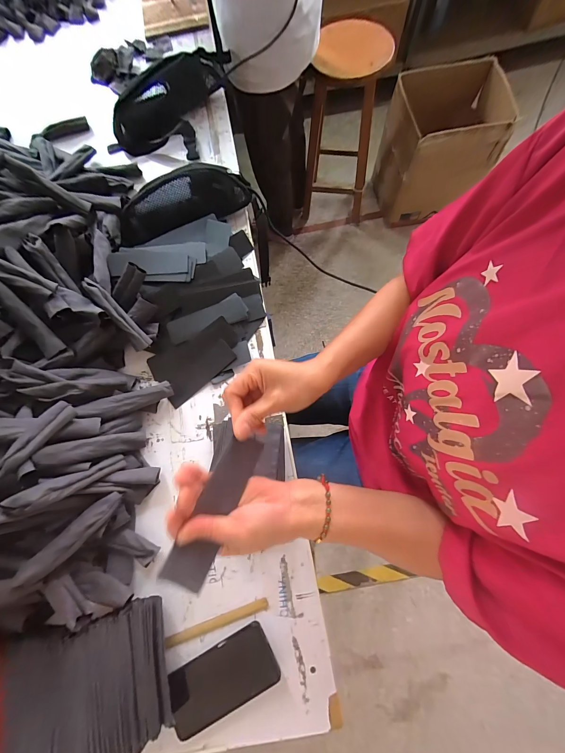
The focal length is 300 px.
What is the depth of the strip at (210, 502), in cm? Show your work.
Edges: (255, 435), (179, 586)
Real size ~ 17.2 cm
Apparent size = sqrt((255 - 179)**2 + (586 - 435)**2) = 169 px
Depth = focal length * real size / apparent size = 300 * 17.2 / 169 = 30.5 cm
